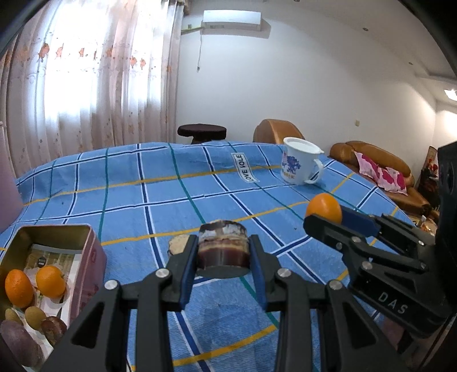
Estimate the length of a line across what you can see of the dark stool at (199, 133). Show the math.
True size: about 57.7 cm
Edge pixels: (177, 133), (226, 133)
Size in the image = 226 - 177 = 49 px
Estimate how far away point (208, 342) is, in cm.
11.0
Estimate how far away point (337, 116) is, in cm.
205.4
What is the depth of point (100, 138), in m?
1.047
